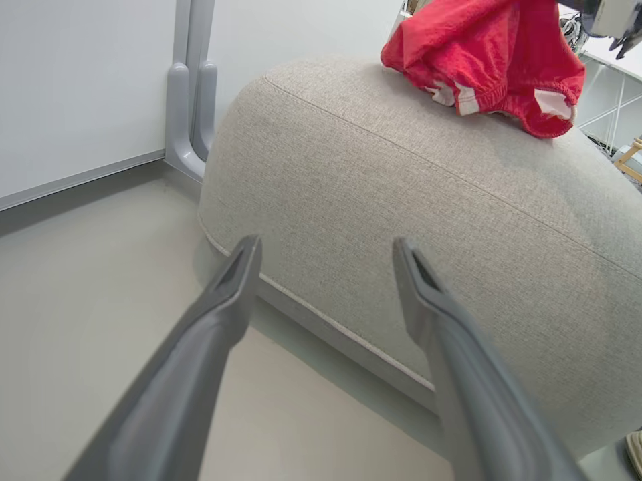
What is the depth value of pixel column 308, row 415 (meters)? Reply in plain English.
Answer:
Pixel column 308, row 415 sits about 0.422 meters away.
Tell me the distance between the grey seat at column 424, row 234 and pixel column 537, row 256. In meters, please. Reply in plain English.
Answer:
About 0.095 meters, straight-line.
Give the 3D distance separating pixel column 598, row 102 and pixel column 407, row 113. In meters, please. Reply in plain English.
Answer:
4.082 meters or so.
